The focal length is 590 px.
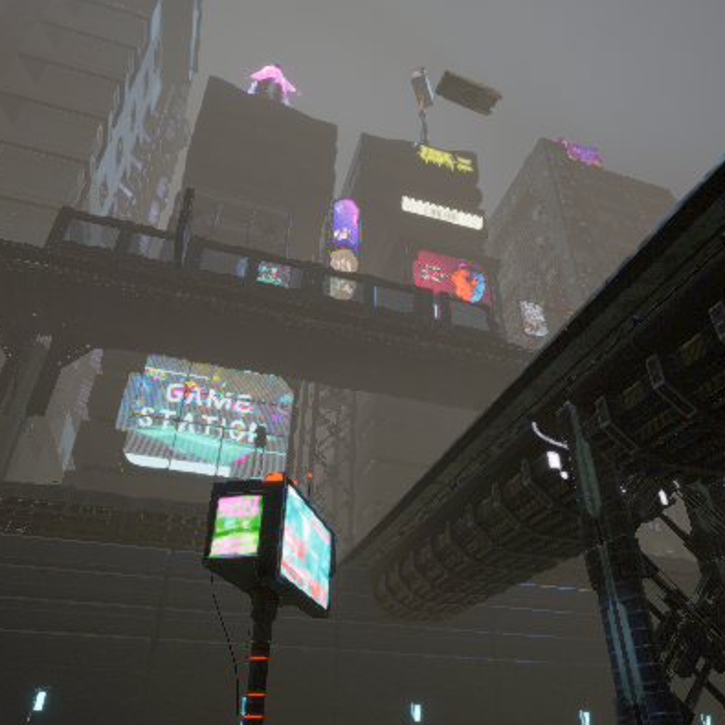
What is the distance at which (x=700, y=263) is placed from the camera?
884 cm

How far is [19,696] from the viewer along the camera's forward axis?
16939mm

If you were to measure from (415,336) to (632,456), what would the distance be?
796 inches

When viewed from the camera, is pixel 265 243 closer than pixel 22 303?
No

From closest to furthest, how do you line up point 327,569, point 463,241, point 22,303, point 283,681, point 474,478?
point 327,569, point 474,478, point 283,681, point 22,303, point 463,241

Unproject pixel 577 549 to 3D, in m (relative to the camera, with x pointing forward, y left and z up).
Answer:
(14.05, -5.21, -4.54)

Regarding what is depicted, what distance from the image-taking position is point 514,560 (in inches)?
591

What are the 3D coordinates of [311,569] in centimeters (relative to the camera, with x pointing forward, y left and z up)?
(928, 81, -330)

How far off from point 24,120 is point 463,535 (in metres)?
53.6

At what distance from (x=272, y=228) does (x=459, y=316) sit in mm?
15825

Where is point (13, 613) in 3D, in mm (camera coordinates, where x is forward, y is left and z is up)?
(17819, 10559, -7632)

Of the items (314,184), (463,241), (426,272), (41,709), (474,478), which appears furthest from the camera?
(463,241)

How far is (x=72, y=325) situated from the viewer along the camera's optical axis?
2784 cm

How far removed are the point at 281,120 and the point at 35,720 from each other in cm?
4816

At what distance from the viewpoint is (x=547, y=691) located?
21.4 meters

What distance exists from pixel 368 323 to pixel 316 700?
54.0ft

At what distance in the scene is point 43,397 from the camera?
84.5 feet

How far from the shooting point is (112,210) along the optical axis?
202 feet

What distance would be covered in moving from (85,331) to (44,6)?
161ft

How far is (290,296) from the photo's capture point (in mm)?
28784

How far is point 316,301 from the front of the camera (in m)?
28.9

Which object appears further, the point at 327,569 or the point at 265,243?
the point at 265,243

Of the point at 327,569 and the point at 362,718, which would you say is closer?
the point at 327,569
